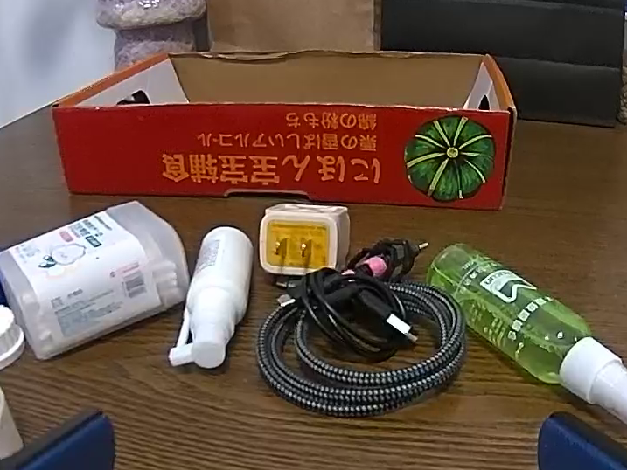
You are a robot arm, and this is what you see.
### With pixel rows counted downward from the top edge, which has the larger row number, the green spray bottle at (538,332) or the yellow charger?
the green spray bottle

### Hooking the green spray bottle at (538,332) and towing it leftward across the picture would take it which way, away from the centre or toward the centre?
toward the centre

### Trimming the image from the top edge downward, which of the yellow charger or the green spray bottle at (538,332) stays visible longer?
the green spray bottle

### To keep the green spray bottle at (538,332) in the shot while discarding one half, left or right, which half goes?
left

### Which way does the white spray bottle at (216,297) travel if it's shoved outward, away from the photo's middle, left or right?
left

